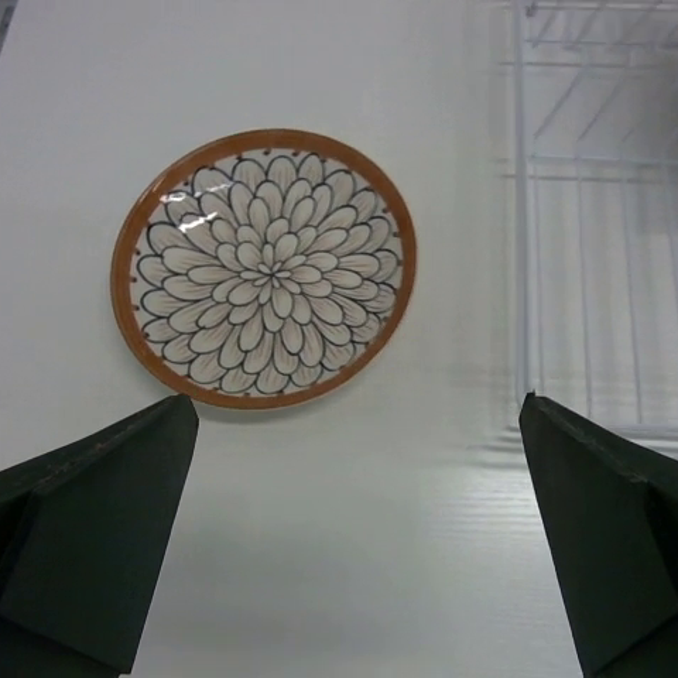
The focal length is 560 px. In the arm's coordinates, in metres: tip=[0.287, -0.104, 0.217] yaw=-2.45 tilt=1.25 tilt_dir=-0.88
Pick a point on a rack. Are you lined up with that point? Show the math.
Rack: pixel (671, 267)
Going straight down, the gripper lands at: (370, 496)
Error right in the image: about 0.214 m
Error up in the image: about 0.152 m
Image right, in the arm's axes = (cos(yaw), sin(yaw)) = (cos(-2.45), sin(-2.45)) = (-0.770, -0.638)
Image up, in the arm's axes = (-sin(yaw), cos(yaw)) = (0.638, -0.770)
Move = error right * image right + error up * image up = 0.214 * (-0.770, -0.638) + 0.152 * (0.638, -0.770) = (-0.068, -0.254) m
Target = tip + move = (0.287, -0.104) + (-0.068, -0.254) = (0.219, -0.358) m
Length of the move = sqrt((-0.068)^2 + (-0.254)^2) = 0.263 m
Lined up (within 0.02 m)? 0.263 >= 0.02, so no
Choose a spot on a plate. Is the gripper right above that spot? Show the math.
Plate: pixel (263, 269)
Going straight down, the gripper lands at: (370, 496)
Error right in the image: about -0.075 m
Error up in the image: about 0.156 m
Image right, in the arm's axes = (cos(yaw), sin(yaw)) = (cos(-2.45), sin(-2.45)) = (-0.770, -0.638)
Image up, in the arm's axes = (-sin(yaw), cos(yaw)) = (0.638, -0.770)
Move = error right * image right + error up * image up = -0.075 * (-0.770, -0.638) + 0.156 * (0.638, -0.770) = (0.157, -0.072) m
Target = tip + move = (0.287, -0.104) + (0.157, -0.072) = (0.444, -0.176) m
Length of the move = sqrt(0.157^2 + (-0.072)^2) = 0.173 m
Lined up (within 0.02 m)? 0.173 >= 0.02, so no
